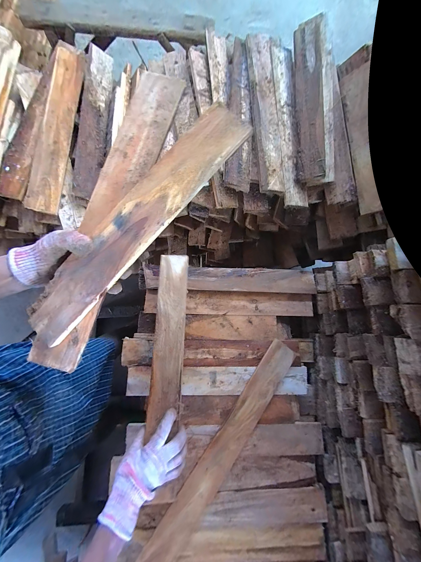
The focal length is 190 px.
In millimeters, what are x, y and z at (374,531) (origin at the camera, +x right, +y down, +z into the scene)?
(319, 486, 363)

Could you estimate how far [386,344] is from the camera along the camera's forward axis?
390 mm

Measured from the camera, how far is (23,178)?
0.517 m

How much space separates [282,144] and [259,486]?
2.997 ft

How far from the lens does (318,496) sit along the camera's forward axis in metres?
0.468

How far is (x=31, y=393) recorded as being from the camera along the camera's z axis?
0.419 metres

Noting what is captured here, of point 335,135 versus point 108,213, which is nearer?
point 108,213

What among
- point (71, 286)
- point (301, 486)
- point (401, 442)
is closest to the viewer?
point (71, 286)

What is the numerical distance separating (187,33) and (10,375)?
1.638 metres

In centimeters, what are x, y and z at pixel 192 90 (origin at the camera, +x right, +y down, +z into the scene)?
(-5.5, -59.4, 58.4)

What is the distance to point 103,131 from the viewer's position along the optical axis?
58.5cm

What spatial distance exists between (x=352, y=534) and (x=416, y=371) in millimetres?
441

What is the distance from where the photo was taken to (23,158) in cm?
52.9

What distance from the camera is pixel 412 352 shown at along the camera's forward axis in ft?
1.075

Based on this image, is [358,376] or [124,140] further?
[358,376]

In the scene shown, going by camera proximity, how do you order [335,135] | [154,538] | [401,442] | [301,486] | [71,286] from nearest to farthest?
1. [71,286]
2. [401,442]
3. [154,538]
4. [301,486]
5. [335,135]

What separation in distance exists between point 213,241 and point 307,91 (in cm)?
50.0

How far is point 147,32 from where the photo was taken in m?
0.956

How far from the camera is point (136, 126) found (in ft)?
0.972

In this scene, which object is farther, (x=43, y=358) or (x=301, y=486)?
(x=301, y=486)

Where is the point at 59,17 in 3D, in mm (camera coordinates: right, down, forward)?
(-803, -1399, 994)

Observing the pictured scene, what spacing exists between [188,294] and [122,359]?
25.1 centimetres

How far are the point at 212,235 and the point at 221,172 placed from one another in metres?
0.200
